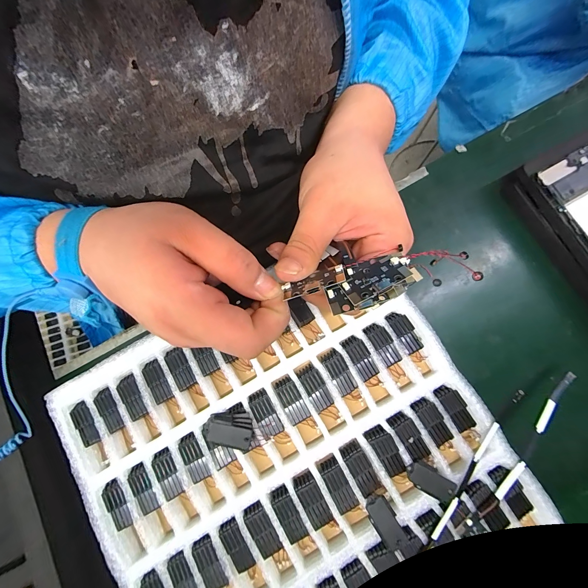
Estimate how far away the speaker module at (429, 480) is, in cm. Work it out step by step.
Edges: (408, 467), (454, 497)
Actual size ~ 4.7 cm
Size in the image = sqrt((454 - 408)**2 + (497 - 467)**2) = 55 px
Focal length ~ 280 px
Depth = focal length * actual size / size in the image = 280 * 4.7 / 55 = 23.9 cm
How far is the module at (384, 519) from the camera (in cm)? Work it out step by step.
Edges: (369, 496), (400, 549)
Actual size ~ 5.1 cm
Size in the image = sqrt((400 - 369)**2 + (549 - 496)**2) = 61 px
Depth = focal length * actual size / size in the image = 280 * 5.1 / 61 = 23.4 cm
